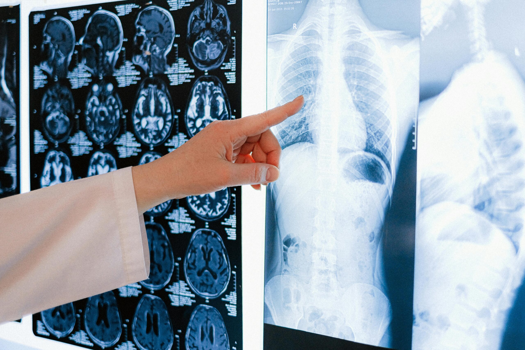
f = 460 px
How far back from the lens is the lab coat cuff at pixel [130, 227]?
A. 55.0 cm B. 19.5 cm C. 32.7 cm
A
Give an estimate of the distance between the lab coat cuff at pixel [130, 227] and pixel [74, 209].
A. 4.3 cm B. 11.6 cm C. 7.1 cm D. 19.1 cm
C
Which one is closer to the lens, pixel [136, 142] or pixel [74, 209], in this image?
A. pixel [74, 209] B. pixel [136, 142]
A
